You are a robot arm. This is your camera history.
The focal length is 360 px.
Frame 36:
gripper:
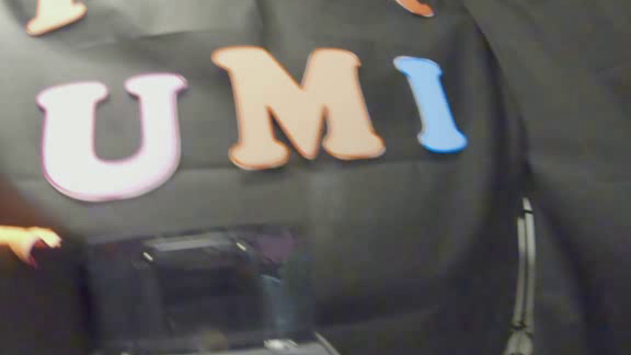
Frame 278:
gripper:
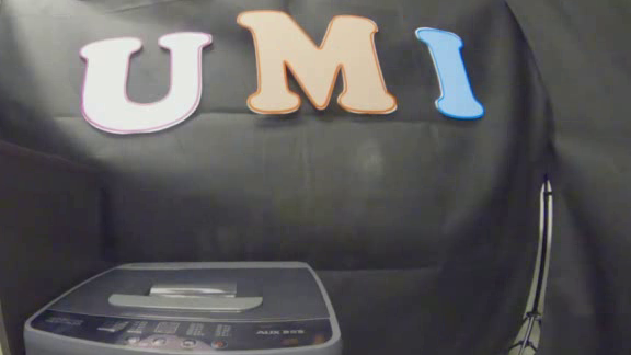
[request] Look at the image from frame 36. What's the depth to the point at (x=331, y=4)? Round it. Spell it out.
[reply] Eighty-eight centimetres
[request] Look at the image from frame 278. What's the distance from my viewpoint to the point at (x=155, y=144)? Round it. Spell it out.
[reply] Sixty-four centimetres
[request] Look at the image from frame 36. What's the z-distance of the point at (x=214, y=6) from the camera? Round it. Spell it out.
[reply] Seventy-five centimetres
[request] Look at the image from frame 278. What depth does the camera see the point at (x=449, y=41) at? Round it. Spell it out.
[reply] Eighty-eight centimetres
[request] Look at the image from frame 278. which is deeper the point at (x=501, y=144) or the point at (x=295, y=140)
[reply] The point at (x=501, y=144)
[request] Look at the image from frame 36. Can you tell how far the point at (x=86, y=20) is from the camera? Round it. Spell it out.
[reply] Sixty-four centimetres
